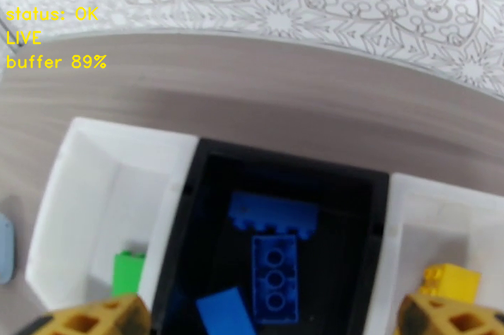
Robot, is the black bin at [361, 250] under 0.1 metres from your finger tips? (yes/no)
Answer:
yes
